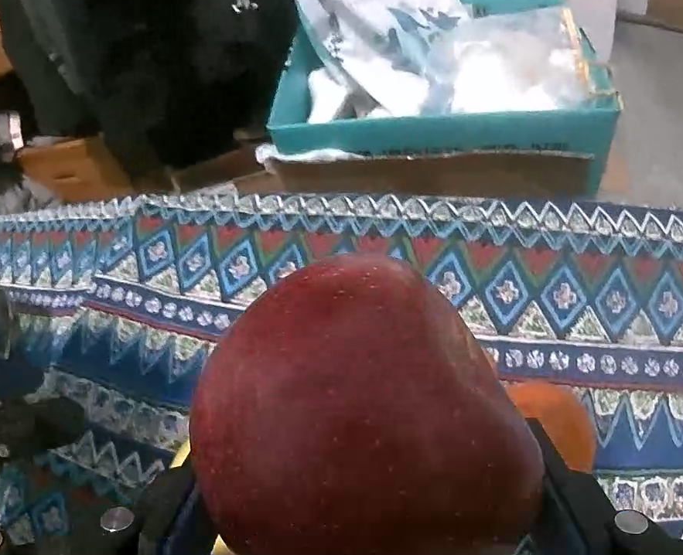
**For the point at x=429, y=96 and the red apple near x=356, y=447, which is farther from the camera?**
The point at x=429, y=96

**For the point at x=169, y=485 and the point at x=387, y=86, which is farther from the camera?**
The point at x=387, y=86

**For the point at x=560, y=242 and the point at x=290, y=260, which is farther from the camera?**
The point at x=290, y=260

**I want to know how far the point at x=414, y=135 is from the camera. Answer in cm.**
43.7 centimetres

**Let me check the distance from the point at x=414, y=135 to the red apple near x=356, y=447. Answer in cm.**
41.2 centimetres

